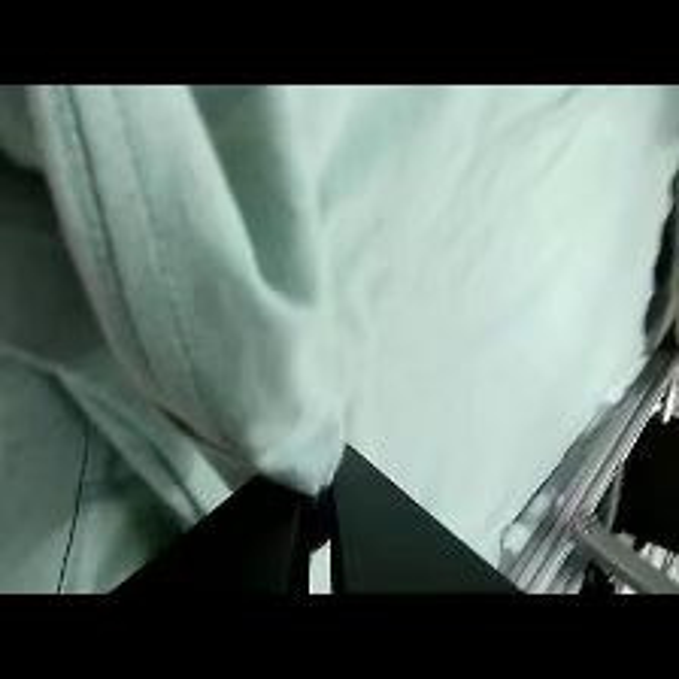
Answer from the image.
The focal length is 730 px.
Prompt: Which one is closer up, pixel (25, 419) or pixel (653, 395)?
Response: Pixel (25, 419).

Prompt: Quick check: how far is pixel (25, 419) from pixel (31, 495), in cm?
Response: ~2.7 cm.

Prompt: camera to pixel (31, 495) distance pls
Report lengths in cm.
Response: ~22.8 cm.

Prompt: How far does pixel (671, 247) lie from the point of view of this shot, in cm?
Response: ~79.7 cm.

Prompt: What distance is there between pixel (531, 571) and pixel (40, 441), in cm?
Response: ~53.0 cm.

